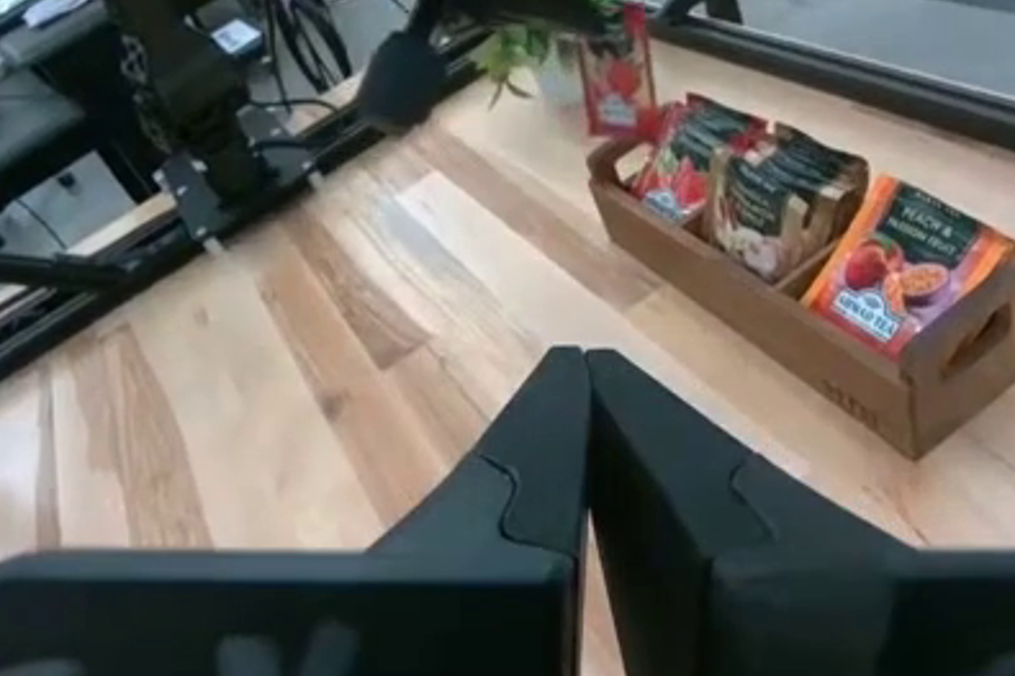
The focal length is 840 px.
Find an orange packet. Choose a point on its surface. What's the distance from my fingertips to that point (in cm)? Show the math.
Where the fingertips would meet: at (585, 377), depth ≈ 10.9 cm
Orange packet: at (916, 255), depth ≈ 35.8 cm
Ahead = object depth - fingertip depth = 35.8 - 10.9 = 24.9 cm
Right of the fingertips ≈ 16.6 cm
Down from the fingertips ≈ -0.9 cm
Straight-line distance = sqrt(ahead^2 + right^2 + down^2) = sqrt(24.9^2 + 16.6^2 + (-0.9)^2) = 29.9 cm
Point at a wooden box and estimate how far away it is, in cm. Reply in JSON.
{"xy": [916, 394], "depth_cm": 33.6}
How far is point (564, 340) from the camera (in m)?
0.49
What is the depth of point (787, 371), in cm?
41.4
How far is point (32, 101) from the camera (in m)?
1.12
